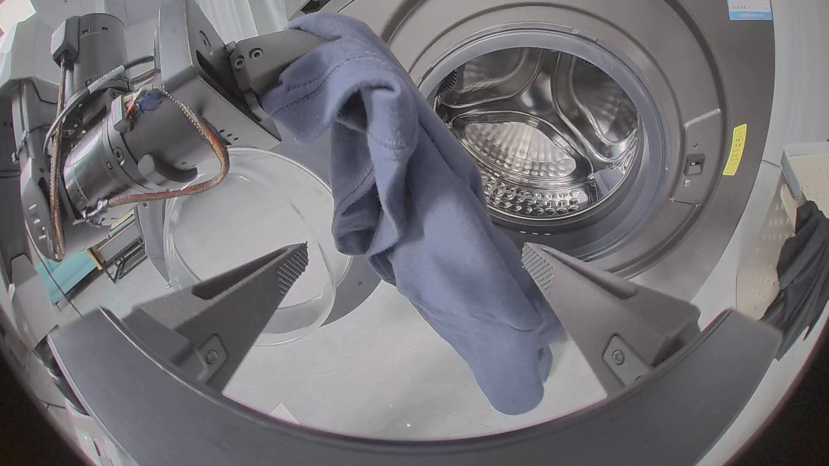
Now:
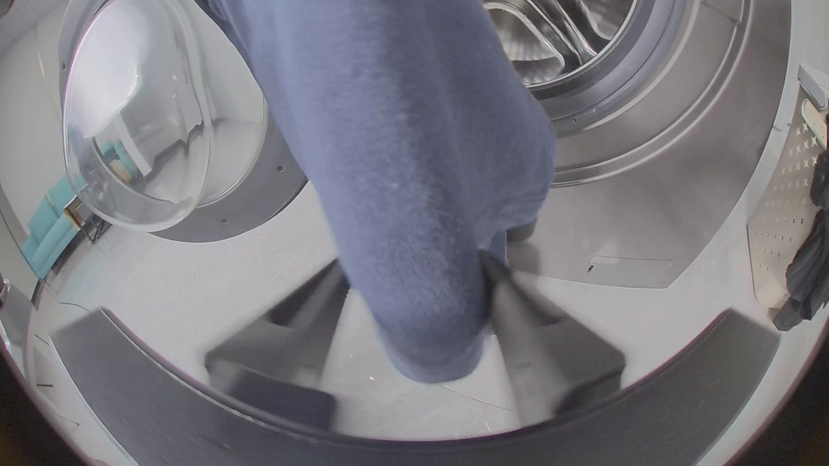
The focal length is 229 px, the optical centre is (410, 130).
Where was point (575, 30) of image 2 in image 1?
[584, 140]
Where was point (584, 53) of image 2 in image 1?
[591, 157]
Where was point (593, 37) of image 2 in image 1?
[599, 143]
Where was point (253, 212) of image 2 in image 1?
[336, 311]
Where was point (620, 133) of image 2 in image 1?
[605, 264]
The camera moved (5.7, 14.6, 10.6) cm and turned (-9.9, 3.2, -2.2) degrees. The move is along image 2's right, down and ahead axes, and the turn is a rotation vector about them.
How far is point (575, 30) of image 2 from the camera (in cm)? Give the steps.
Match in image 1: (584, 140)
Lens distortion: too large to triangulate
Depth by eye: about 35.1 cm
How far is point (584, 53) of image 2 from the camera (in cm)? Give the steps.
Match in image 1: (591, 157)
Lens distortion: too large to triangulate
Depth by eye: about 36.3 cm
